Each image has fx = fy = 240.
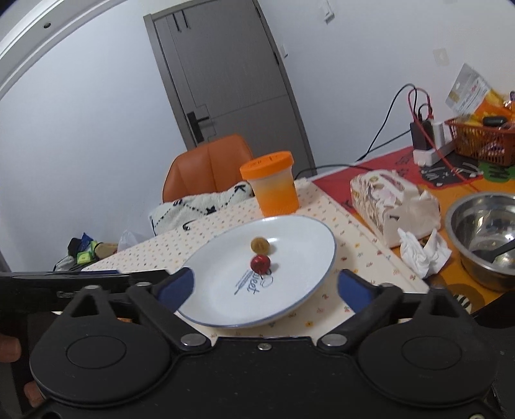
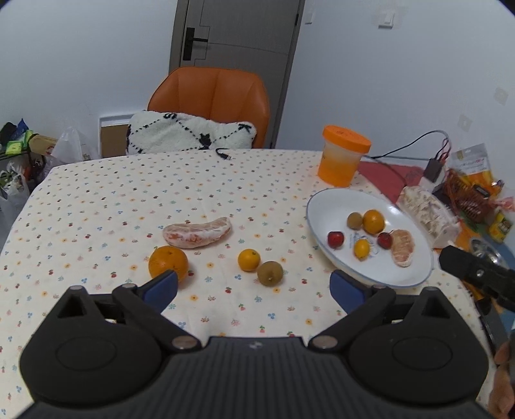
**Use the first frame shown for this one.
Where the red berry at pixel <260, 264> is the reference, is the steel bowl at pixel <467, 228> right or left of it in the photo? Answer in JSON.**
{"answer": "right"}

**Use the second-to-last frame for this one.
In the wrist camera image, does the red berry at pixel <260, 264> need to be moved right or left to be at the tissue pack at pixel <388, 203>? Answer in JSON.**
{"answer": "right"}

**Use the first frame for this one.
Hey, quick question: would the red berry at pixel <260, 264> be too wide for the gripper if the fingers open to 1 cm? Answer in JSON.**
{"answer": true}

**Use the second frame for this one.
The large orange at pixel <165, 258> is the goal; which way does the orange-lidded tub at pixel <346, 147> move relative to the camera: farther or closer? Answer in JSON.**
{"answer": "closer"}

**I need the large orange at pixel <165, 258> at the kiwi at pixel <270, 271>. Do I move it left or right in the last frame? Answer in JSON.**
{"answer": "right"}

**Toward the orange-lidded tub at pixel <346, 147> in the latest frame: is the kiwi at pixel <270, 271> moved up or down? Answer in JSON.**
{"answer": "up"}

